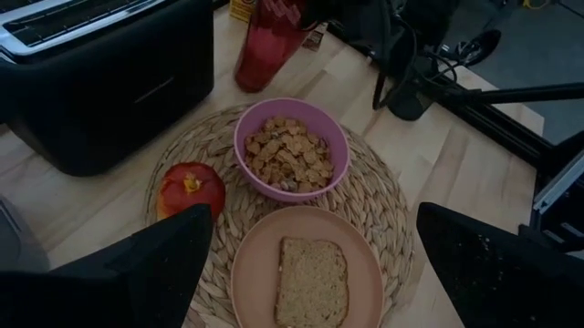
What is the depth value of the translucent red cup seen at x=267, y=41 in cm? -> 42.2
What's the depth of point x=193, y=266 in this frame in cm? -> 9.1
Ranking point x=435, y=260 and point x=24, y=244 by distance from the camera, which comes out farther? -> point x=24, y=244
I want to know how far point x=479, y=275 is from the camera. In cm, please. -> 7.7
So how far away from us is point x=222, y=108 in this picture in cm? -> 47.9
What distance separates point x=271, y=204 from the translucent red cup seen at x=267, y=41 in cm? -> 23.3
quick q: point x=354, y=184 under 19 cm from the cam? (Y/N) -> N
